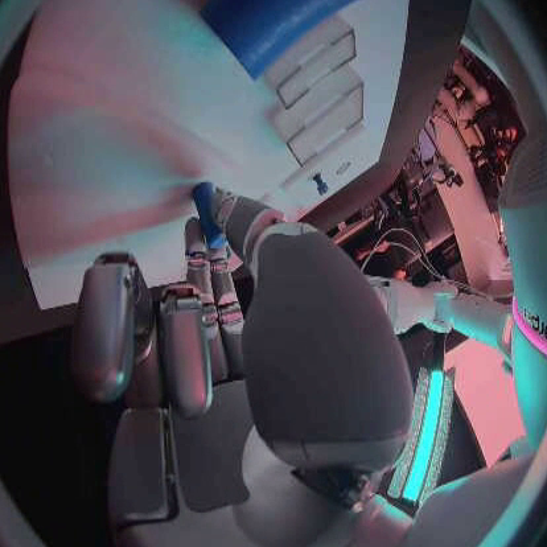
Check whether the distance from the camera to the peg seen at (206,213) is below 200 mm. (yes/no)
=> yes
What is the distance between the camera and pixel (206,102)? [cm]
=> 7.6 cm
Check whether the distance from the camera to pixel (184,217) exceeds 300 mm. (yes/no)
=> no
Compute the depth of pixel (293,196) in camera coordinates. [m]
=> 0.231 m
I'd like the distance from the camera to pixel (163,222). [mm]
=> 133 mm
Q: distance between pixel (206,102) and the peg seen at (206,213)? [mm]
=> 58 mm
